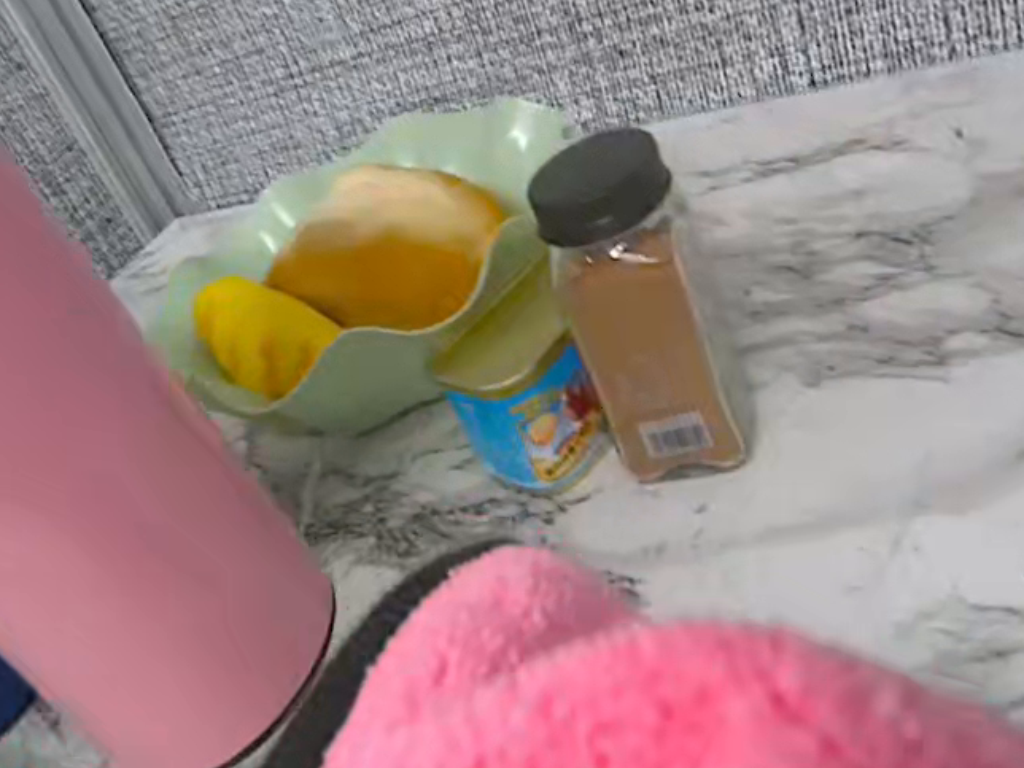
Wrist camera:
[INFO] the spice jar located at (606, 197) real-world length: 10.9 cm
[INFO] the spice jar located at (606, 197) width, estimated: 4.2 cm
[INFO] farthest of the spice jar located at (606, 197) and the small can located at (522, 390): the small can
